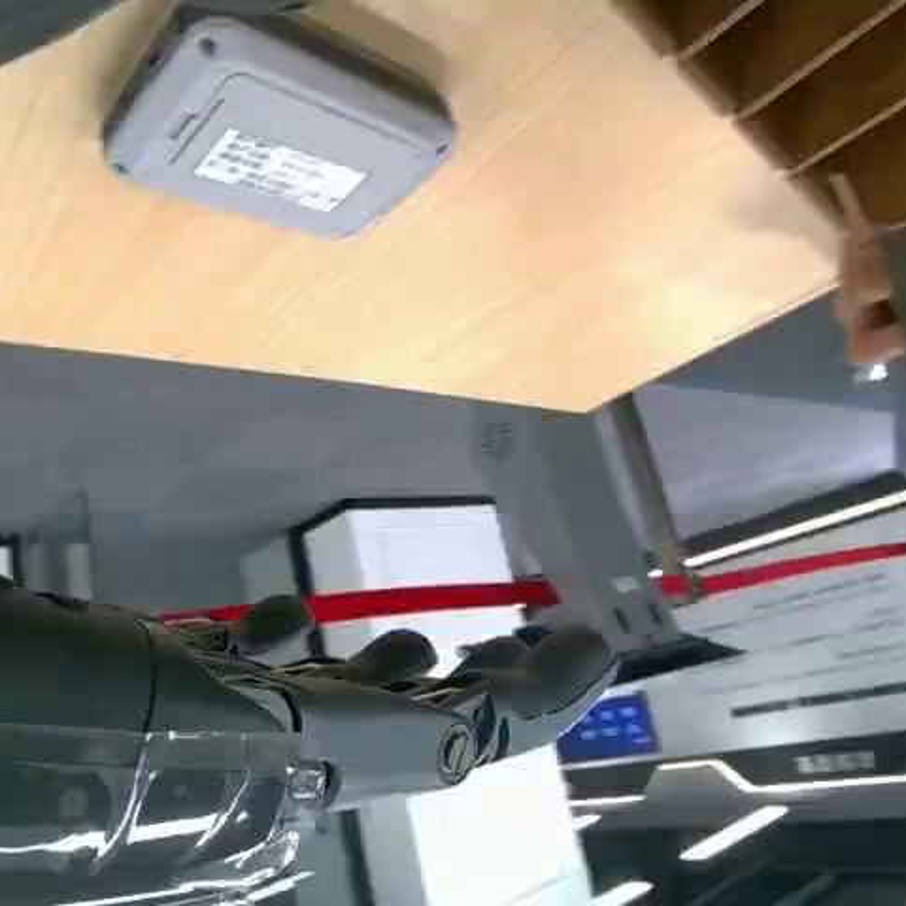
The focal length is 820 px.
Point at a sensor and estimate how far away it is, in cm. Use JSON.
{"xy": [278, 123], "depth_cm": 29.3}
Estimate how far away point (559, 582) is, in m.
1.54
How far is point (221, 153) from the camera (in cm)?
30.1
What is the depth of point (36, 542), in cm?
321.9
